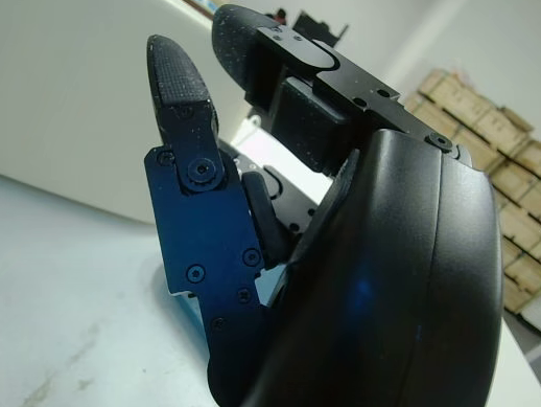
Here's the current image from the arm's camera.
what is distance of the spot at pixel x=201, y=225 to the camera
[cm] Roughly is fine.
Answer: 8 centimeters.
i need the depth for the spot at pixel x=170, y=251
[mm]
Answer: 75 millimeters.
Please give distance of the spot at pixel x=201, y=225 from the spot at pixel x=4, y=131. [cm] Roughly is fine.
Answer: 20 centimeters.
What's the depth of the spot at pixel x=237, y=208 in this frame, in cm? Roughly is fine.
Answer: 8 centimeters.
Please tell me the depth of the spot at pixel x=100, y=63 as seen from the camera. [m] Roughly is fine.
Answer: 0.19 meters.
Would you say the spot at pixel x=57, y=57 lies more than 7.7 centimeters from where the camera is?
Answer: Yes.
